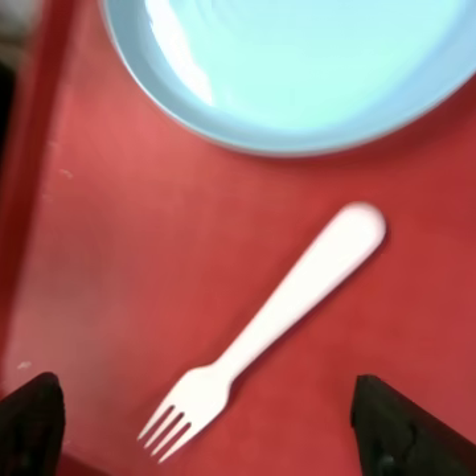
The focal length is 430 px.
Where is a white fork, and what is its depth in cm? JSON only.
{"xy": [278, 317], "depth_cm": 20.2}
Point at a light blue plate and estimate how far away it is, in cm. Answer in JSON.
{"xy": [319, 66], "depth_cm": 19.6}
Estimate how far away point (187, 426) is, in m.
0.222
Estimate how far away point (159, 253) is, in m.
0.225
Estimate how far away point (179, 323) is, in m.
0.223
